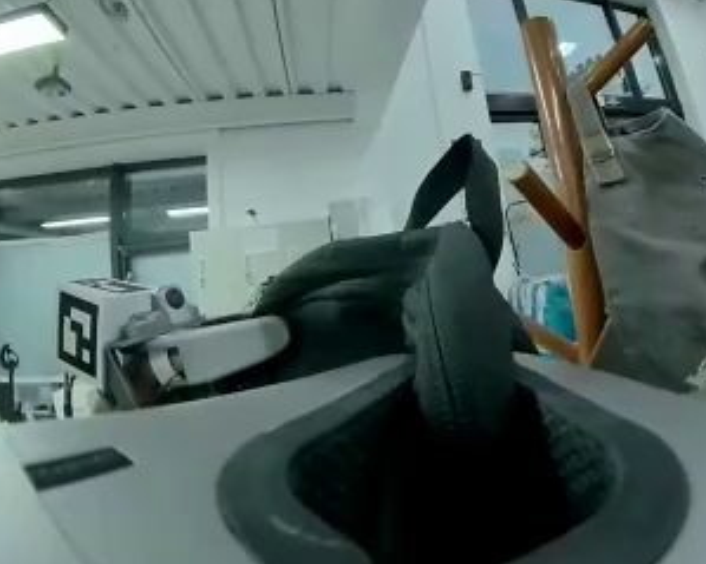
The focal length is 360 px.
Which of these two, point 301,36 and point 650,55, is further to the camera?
point 650,55

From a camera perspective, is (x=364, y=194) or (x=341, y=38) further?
(x=364, y=194)

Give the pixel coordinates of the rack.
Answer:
[584, 274]

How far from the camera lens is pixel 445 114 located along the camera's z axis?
285.5cm

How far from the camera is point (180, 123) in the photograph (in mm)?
2702

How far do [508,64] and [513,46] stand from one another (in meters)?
0.313

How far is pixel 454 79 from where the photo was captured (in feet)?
9.321

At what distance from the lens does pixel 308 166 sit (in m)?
2.839

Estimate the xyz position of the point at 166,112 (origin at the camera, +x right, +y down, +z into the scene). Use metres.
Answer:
(-1.583, -1.256, 2.667)

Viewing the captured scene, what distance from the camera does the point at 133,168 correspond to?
3108mm

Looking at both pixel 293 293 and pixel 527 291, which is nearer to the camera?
pixel 293 293

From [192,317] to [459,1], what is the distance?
3.964m

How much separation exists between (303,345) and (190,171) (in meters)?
3.355

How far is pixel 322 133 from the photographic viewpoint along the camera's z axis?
2.834 m

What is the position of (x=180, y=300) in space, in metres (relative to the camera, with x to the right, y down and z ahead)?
(-0.151, 0.021, 0.324)

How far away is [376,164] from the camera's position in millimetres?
2865

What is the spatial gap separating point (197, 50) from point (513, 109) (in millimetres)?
2936

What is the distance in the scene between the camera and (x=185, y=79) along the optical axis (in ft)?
7.406

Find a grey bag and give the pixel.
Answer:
(671, 244)
